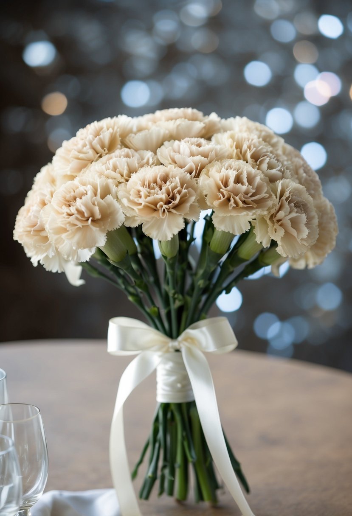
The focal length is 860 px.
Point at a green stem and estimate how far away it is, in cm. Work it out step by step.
Pixel: (200, 458)
Edges: (193, 402), (210, 501)
Apparent span = sqrt((210 - 193)^2 + (501 - 402)^2) = 100 px
Physical span ≈ 9.2 cm
Distance = focal length * physical span / apparent span = 860 * 9.2 / 100 = 79.1 cm
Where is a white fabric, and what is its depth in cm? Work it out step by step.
Pixel: (173, 380)
Edges: (169, 353), (176, 402)
Apparent span = sqrt((176 - 169)^2 + (402 - 353)^2) = 49 px
Physical span ≈ 4.6 cm
Distance = focal length * physical span / apparent span = 860 * 4.6 / 49 = 80.7 cm
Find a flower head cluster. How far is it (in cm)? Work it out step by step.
Pixel: (174, 188)
Edges: (29, 193), (321, 188)
Apparent span = sqrt((321 - 29)^2 + (193 - 188)^2) = 292 px
Physical span ≈ 24.0 cm
Distance = focal length * physical span / apparent span = 860 * 24.0 / 292 = 70.7 cm
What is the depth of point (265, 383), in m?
1.060
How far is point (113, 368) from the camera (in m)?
1.111
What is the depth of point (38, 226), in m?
0.720
